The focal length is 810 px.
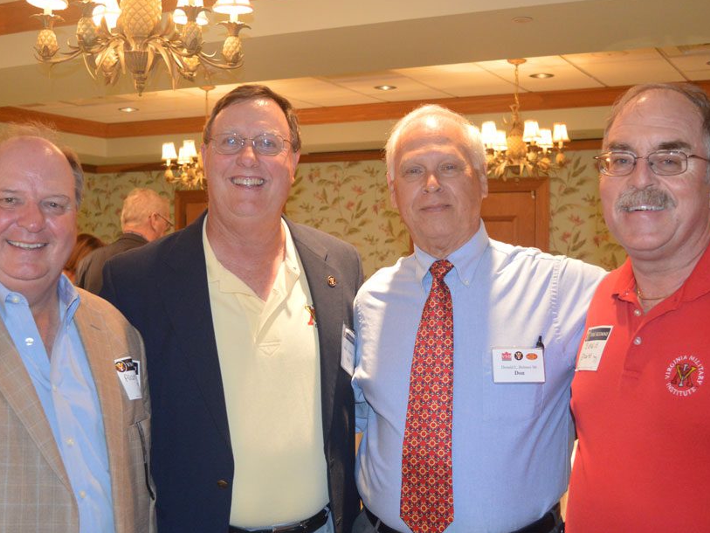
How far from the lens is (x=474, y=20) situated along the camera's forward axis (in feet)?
15.4

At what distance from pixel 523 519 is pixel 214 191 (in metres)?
1.24

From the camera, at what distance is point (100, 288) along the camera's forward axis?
2.39m

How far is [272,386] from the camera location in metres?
2.21

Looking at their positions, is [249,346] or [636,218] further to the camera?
[249,346]

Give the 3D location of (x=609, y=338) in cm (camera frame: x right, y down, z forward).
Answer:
(60, 17, 192)

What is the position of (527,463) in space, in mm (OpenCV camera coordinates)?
(451, 514, 2097)

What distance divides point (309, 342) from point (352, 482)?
431 millimetres

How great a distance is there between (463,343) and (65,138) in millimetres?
9038

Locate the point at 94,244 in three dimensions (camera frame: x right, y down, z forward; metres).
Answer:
(-1.94, -0.17, 6.01)

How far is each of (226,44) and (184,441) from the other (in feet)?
8.23

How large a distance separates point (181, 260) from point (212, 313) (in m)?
0.19

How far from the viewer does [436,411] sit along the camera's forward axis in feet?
6.96

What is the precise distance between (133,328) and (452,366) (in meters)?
0.87

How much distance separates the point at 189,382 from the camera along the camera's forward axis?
7.08 feet

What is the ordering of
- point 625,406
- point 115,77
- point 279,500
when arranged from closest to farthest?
point 625,406 < point 279,500 < point 115,77

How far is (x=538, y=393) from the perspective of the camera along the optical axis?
2.12 meters

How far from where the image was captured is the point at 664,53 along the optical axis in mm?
6714

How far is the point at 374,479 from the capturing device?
2218 millimetres

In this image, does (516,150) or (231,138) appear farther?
(516,150)

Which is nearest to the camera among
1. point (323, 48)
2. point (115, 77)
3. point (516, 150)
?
point (115, 77)

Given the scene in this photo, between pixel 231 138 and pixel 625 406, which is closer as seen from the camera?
pixel 625 406

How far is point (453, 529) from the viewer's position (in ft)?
6.76
